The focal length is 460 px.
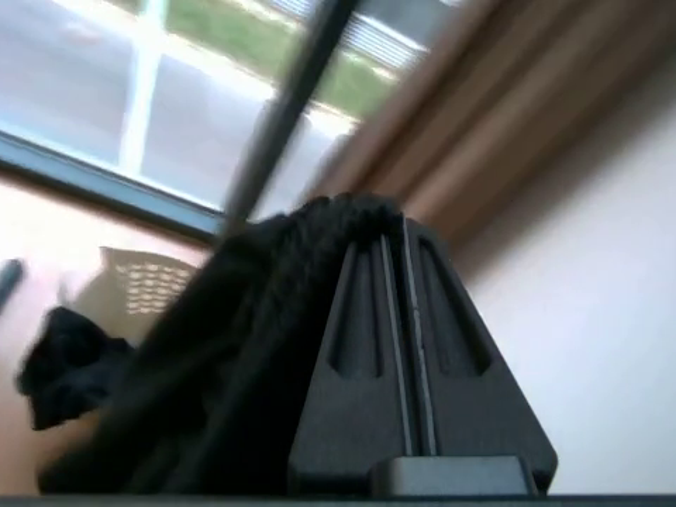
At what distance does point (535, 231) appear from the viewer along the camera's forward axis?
93.3 centimetres

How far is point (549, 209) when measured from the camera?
909 millimetres

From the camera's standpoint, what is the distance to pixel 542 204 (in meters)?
0.923

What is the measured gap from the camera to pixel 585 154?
84.9cm

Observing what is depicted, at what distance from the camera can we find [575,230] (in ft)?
2.803

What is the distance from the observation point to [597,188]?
821 mm
